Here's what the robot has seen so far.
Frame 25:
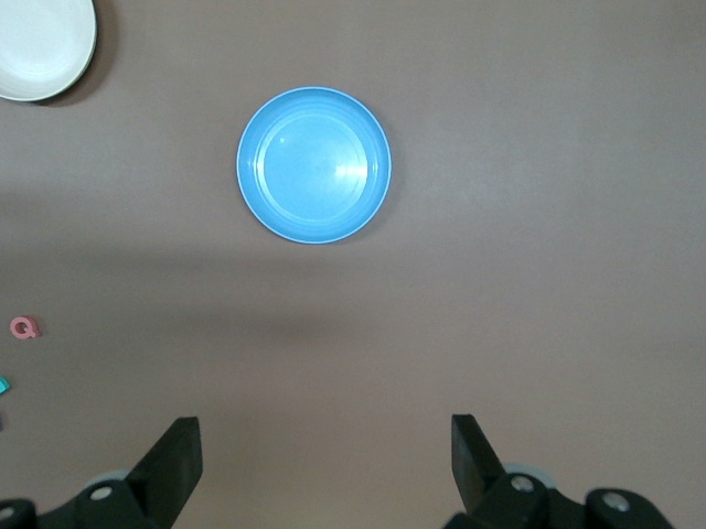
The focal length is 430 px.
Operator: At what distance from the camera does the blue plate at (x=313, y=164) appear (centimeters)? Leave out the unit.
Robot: 56.2
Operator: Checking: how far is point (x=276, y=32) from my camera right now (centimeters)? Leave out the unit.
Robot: 54.7
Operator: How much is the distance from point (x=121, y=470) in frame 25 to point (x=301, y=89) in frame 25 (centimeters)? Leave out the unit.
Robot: 61.3
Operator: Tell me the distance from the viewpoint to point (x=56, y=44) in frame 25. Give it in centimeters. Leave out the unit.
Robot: 55.9
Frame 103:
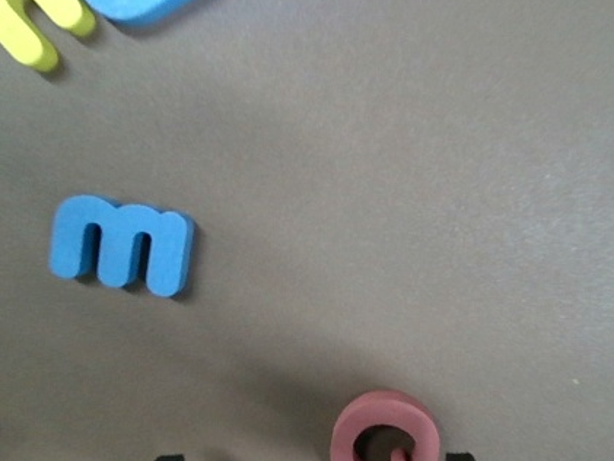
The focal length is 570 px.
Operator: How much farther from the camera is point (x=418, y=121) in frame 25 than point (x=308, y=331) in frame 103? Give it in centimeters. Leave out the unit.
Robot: 38.8
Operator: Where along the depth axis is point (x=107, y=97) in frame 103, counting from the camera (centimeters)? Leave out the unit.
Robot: 16.6
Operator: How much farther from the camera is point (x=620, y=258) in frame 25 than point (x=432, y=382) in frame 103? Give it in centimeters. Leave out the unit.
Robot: 40.2
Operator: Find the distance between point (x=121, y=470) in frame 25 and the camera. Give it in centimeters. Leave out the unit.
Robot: 64.1
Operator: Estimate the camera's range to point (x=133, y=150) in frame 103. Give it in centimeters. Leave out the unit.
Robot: 16.6
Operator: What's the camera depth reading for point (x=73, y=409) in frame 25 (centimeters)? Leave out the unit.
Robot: 63.1
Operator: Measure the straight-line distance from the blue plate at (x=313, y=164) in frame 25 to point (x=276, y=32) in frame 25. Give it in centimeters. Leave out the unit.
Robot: 17.6
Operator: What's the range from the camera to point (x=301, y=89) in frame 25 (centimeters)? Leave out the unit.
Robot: 53.0
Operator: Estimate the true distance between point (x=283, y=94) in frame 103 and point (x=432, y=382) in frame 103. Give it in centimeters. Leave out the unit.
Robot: 9.5
